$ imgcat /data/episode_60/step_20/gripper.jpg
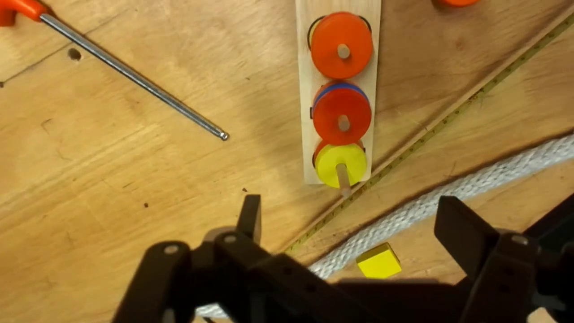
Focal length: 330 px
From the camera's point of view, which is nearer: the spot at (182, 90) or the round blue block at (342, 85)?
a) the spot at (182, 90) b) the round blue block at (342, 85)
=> b) the round blue block at (342, 85)
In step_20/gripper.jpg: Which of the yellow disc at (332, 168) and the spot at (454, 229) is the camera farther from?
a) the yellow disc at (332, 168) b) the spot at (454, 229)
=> a) the yellow disc at (332, 168)
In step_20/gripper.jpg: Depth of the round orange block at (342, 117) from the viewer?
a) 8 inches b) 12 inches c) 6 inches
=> a) 8 inches
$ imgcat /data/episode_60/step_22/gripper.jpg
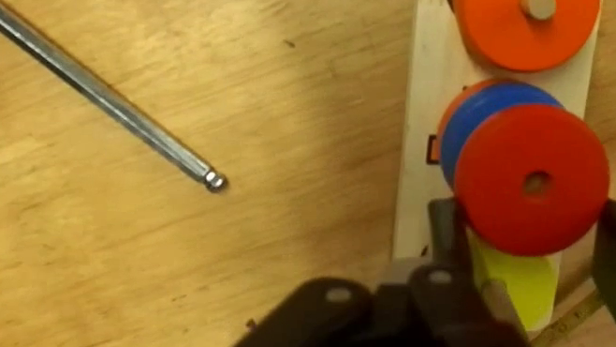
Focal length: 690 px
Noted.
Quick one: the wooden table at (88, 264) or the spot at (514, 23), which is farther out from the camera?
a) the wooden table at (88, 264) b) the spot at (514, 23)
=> a) the wooden table at (88, 264)
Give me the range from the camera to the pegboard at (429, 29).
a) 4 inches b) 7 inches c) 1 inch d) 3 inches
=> b) 7 inches
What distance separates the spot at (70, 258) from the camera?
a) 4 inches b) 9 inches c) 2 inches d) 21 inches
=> b) 9 inches
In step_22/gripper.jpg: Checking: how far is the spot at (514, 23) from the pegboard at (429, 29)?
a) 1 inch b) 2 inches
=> a) 1 inch
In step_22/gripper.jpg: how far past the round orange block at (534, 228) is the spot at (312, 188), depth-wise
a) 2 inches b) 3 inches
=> b) 3 inches
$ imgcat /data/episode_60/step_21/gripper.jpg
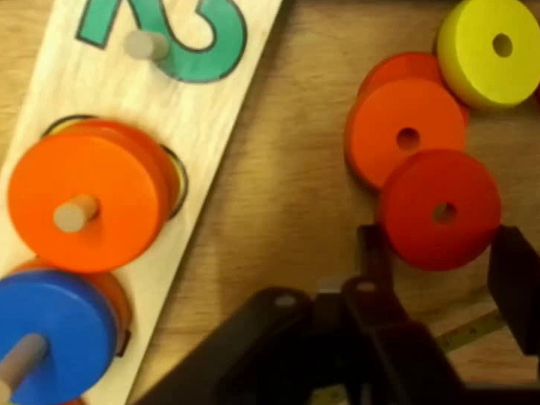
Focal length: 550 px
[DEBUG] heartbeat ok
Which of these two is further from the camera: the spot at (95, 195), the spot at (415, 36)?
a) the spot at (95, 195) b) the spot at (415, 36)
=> b) the spot at (415, 36)
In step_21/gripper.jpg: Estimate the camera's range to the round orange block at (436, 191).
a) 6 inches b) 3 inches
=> a) 6 inches
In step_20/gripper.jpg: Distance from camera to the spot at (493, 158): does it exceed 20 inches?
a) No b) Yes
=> a) No
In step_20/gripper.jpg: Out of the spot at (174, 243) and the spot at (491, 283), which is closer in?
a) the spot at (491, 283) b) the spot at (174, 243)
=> a) the spot at (491, 283)
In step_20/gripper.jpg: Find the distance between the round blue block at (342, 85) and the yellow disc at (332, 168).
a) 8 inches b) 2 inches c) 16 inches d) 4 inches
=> b) 2 inches
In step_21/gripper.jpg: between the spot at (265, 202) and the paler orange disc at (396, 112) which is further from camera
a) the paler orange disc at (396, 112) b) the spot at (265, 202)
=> b) the spot at (265, 202)
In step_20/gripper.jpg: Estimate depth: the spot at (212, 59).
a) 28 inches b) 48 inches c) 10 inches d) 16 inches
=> c) 10 inches
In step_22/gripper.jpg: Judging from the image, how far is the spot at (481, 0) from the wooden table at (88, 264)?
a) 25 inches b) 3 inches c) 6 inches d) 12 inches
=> c) 6 inches
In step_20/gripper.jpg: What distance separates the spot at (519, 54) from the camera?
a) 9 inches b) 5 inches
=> a) 9 inches
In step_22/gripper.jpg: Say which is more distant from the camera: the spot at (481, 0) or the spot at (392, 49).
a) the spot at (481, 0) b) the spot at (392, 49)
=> b) the spot at (392, 49)
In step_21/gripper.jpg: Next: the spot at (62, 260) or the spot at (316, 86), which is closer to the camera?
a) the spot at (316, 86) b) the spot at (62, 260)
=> b) the spot at (62, 260)
